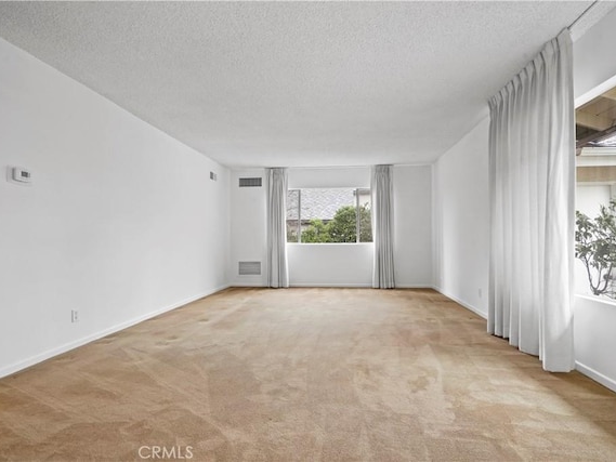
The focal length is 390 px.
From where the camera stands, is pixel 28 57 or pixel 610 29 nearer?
pixel 610 29

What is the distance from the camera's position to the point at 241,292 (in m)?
7.40

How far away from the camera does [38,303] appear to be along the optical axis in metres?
3.26

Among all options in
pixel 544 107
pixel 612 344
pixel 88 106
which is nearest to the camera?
pixel 612 344

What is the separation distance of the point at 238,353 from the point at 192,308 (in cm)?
250

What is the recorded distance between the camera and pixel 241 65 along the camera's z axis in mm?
3347

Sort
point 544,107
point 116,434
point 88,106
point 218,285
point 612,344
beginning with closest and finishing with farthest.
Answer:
point 116,434 → point 612,344 → point 544,107 → point 88,106 → point 218,285

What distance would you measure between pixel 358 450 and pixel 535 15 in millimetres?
2912

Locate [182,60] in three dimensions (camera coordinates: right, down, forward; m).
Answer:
(-1.05, -1.43, 3.25)

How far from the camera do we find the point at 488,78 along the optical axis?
361 centimetres

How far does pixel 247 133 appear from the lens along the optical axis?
5526mm

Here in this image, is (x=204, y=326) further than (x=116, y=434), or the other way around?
(x=204, y=326)

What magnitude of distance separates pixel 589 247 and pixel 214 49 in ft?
10.8

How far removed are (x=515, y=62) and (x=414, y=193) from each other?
4.79 m

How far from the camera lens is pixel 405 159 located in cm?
743

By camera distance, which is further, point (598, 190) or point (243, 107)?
point (243, 107)

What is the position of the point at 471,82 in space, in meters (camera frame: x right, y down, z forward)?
(1.59, -1.44, 3.72)

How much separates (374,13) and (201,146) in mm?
4359

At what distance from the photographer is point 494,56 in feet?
10.4

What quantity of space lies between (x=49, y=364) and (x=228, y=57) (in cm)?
293

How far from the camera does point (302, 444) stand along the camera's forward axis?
191cm

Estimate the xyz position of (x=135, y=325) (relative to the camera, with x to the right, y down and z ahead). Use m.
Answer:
(-2.05, 1.12, 4.63)

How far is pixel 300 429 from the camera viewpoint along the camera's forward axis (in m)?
2.06
